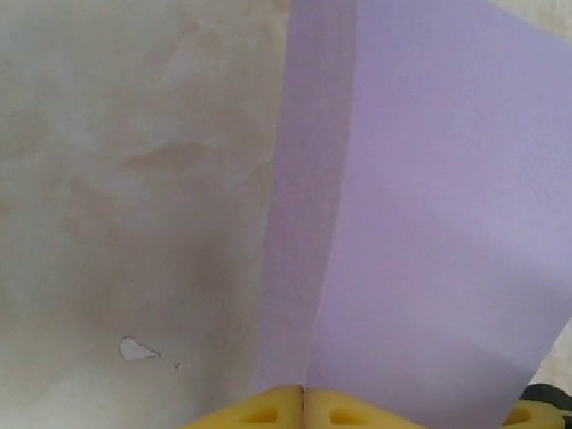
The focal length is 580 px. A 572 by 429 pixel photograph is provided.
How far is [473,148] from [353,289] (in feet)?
0.103

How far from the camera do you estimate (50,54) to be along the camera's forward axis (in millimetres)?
117

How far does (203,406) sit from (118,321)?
37mm

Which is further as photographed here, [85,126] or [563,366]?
[563,366]

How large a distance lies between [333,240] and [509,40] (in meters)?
0.042

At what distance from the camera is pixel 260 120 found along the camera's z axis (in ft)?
0.533

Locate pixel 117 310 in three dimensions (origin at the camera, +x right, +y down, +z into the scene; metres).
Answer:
(-0.038, 0.022, 0.132)

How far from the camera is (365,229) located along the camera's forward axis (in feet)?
0.317

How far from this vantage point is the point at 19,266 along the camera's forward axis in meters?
0.115

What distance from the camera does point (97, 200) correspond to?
0.126 metres

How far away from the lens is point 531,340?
106 millimetres

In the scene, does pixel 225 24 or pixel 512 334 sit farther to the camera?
pixel 225 24

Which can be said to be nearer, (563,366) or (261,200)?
(261,200)

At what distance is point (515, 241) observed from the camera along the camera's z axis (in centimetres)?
9.8

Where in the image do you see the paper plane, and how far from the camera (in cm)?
(425, 232), 9.7 cm

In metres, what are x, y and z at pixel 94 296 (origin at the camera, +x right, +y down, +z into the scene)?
(-0.042, 0.018, 0.128)

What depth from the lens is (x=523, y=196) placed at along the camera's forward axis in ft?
0.310

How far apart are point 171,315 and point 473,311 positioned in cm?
7.5
